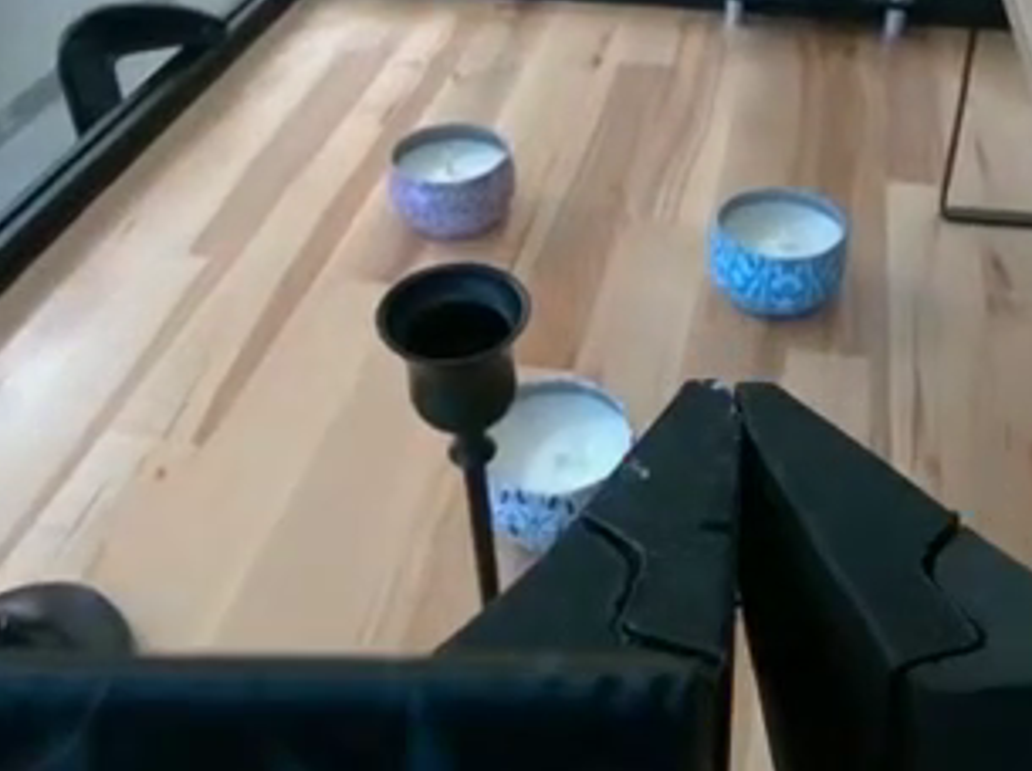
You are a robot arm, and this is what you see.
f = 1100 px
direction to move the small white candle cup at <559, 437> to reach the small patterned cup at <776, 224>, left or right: right
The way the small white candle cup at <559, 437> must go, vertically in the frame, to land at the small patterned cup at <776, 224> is up.
